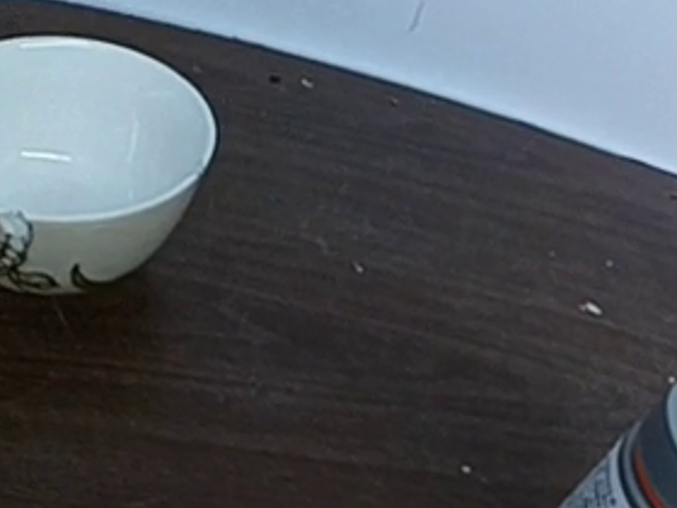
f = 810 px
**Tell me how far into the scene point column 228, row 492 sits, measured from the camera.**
Point column 228, row 492 sits about 27 cm away.

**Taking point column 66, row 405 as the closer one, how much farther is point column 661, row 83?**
by 27 cm

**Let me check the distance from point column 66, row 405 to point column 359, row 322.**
Just about 13 cm.

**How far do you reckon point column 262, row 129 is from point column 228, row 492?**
Straight line: 22 cm.

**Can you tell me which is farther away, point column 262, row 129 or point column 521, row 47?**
Farther: point column 521, row 47

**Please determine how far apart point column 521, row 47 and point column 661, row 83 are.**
About 11 cm, straight-line.

